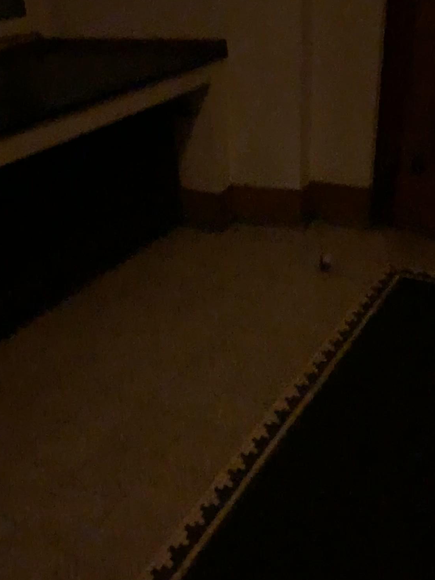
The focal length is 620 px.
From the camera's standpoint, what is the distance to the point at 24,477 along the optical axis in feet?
6.29

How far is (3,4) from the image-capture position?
345cm

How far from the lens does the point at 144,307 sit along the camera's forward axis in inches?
108

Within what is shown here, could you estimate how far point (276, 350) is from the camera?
2.42m

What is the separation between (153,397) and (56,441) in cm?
37

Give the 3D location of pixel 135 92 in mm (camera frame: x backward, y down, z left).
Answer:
(-2667, -839, 346)

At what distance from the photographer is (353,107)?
10.4 ft

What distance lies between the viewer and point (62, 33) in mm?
3405

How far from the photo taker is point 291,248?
3.16 meters

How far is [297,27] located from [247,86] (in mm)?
368

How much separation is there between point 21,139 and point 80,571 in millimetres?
1438

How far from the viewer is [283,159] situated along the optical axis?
3.32 m

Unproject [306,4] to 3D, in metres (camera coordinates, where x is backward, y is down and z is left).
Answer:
(-2.99, -1.35, -0.42)

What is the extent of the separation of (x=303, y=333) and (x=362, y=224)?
3.54 ft

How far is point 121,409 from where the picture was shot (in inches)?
85.3

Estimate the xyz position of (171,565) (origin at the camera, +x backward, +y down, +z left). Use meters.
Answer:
(-1.61, 0.72, 0.12)
